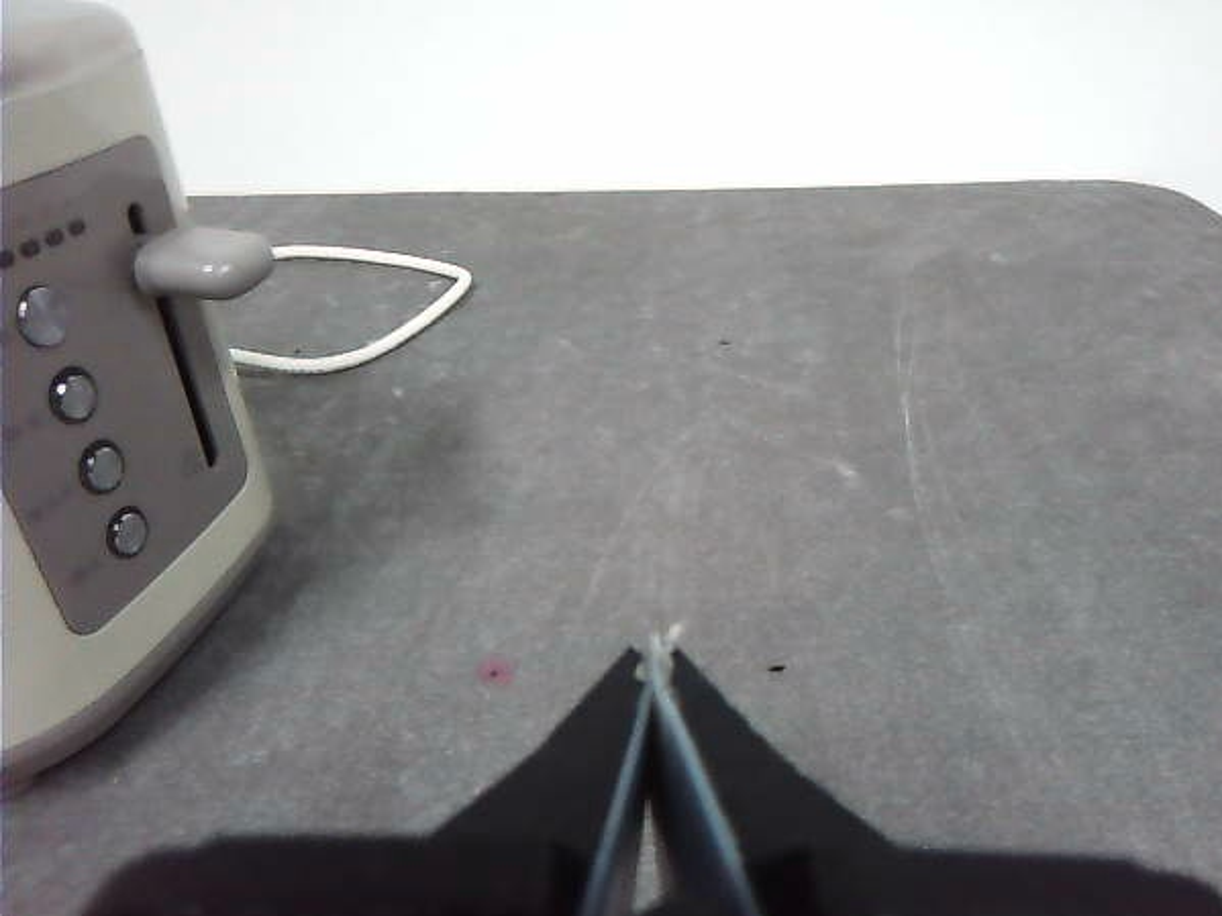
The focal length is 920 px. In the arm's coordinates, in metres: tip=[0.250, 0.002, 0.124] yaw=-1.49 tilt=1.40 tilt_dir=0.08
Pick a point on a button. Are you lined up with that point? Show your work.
Button: pixel (74, 396)
Going straight down, the gripper lands: below the image
Gap right in the image ≈ -0.148 m
Gap up in the image ≈ 0.106 m
Image right, in the arm's axes = (cos(yaw), sin(yaw)) = (cos(-1.49), sin(-1.49)) = (0.081, -0.997)
Image up, in the arm's axes = (-sin(yaw), cos(yaw)) = (0.997, 0.081)
Move = gap right · image right + gap up · image up = -0.148 · (0.081, -0.997) + 0.106 · (0.997, 0.081) = (0.094, 0.156) m
Target = tip + move = (0.250, 0.002) + (0.094, 0.156) = (0.344, 0.158) m
Distance to move = √(0.094² + 0.156²) = 0.182 m
Lined up (within 0.02 m)? 0.182 ≥ 0.02, so no
